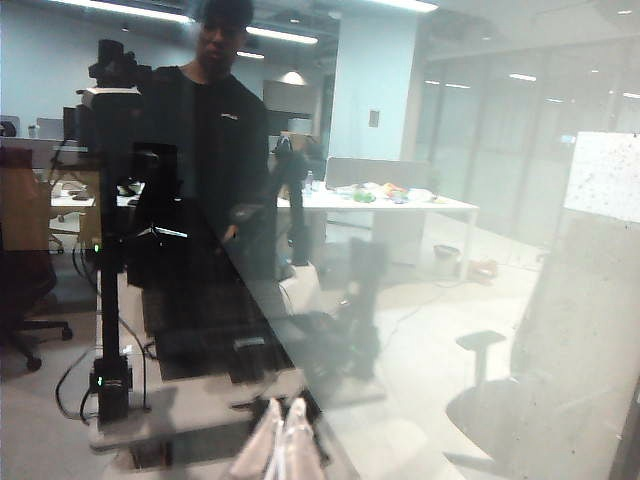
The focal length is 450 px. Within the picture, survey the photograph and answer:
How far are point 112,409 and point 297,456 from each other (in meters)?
1.093

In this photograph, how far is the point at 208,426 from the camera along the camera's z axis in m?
1.028

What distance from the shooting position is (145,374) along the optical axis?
3.938ft

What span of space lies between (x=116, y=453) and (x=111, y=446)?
2.0 cm

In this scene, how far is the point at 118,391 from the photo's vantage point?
994mm

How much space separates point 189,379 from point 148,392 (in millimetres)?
104

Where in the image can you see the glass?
(450, 249)

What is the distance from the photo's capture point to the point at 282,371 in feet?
4.130

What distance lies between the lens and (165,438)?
0.990m

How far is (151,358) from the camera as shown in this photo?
1.268m

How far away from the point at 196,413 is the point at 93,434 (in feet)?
0.703

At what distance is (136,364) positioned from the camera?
123.1 cm

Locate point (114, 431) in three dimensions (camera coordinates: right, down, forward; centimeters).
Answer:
(-46.1, 41.0, 98.2)

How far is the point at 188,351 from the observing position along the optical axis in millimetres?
1252

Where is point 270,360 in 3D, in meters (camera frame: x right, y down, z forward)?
(-0.159, 0.326, 1.242)
